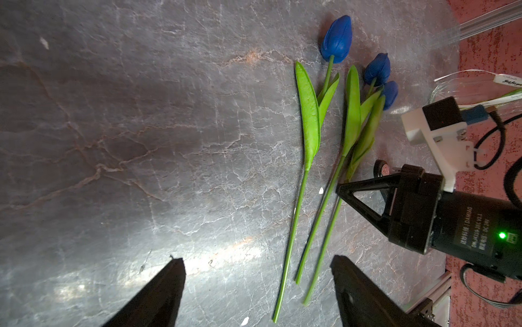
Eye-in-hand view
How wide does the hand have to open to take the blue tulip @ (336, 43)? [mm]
30 mm.
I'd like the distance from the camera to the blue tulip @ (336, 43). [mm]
207 mm.
